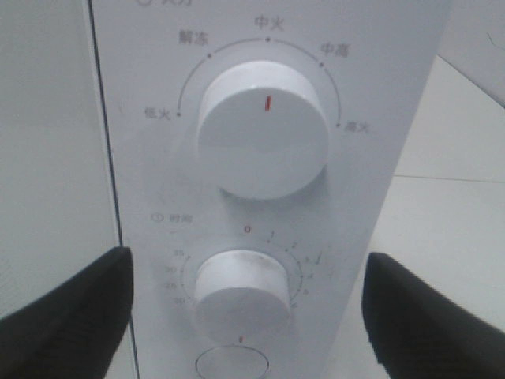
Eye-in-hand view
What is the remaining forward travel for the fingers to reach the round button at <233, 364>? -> roughly 1.8 in
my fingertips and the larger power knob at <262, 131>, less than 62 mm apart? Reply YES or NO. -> YES
